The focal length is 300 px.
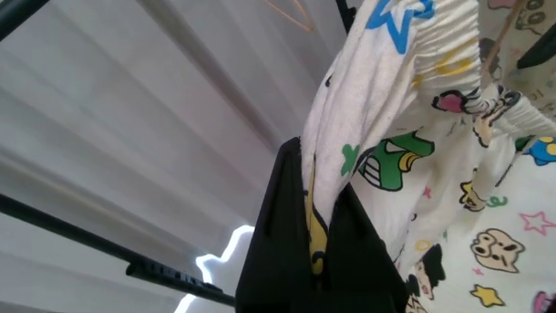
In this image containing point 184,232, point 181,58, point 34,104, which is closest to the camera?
point 34,104

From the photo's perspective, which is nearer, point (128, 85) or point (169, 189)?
point (128, 85)

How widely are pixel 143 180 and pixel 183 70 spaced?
0.372 meters

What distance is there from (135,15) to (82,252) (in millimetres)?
714

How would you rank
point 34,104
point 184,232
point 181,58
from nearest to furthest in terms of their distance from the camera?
point 34,104 → point 181,58 → point 184,232

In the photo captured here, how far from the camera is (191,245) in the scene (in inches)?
47.01

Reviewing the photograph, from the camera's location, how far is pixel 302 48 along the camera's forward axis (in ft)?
3.855

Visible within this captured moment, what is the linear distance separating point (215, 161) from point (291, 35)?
21.82 inches

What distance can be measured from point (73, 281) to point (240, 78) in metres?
0.851

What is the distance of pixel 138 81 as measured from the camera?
0.830m

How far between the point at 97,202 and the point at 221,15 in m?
0.684

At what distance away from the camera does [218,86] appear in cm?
101.0

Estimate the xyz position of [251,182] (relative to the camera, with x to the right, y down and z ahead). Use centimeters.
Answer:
(-11.3, 11.2, 125.8)

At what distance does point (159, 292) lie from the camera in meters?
1.150

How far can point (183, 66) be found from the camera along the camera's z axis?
90.3 cm

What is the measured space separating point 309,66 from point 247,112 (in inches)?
13.43

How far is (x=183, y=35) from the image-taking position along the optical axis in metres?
0.870

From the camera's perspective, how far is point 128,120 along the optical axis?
2.792ft

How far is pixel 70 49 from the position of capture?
2.307ft

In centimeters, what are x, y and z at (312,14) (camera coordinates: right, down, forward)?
(13.3, -55.1, 114.1)

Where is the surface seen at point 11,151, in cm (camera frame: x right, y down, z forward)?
(-64.4, -1.1, 70.8)

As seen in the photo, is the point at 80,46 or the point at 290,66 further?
the point at 290,66

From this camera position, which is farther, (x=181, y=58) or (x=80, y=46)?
(x=181, y=58)
